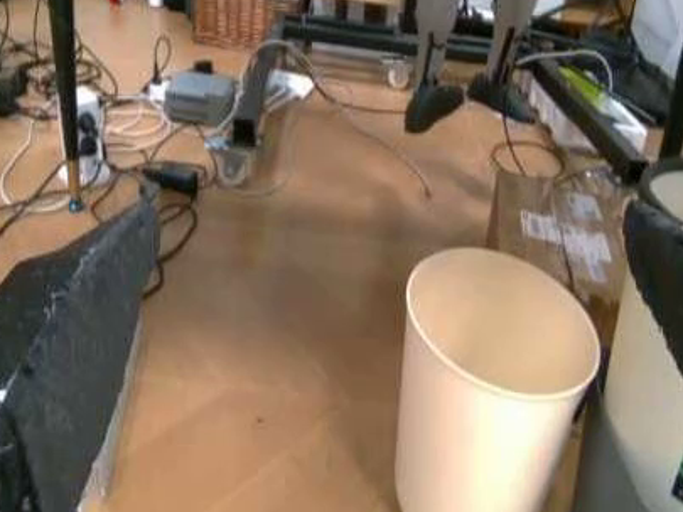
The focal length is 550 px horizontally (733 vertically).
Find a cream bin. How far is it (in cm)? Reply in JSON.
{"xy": [489, 396], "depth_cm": 55.5}
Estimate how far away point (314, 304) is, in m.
1.06
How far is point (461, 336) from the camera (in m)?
0.77
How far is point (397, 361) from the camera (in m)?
0.96
